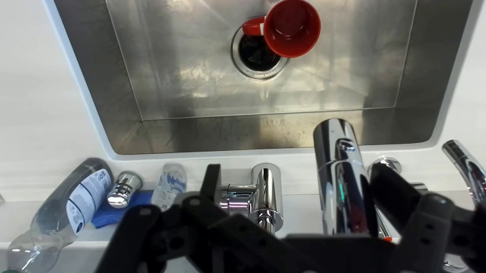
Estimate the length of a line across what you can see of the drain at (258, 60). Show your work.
True size ~ 11.5 cm
Endpoints: (233, 38), (275, 75)
Size in pixels = sqrt((275 - 233)**2 + (75 - 38)**2) = 56 px
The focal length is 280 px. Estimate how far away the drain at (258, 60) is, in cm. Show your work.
Distance from the camera = focal length * true size / size in pixels = 280 * 11.5 / 56 = 57.5 cm
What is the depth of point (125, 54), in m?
0.571
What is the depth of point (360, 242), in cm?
9.3
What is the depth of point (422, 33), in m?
0.498
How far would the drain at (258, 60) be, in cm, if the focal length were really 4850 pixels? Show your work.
Distance from the camera = focal length * true size / size in pixels = 4850 * 11.5 / 56 = 996.0 cm
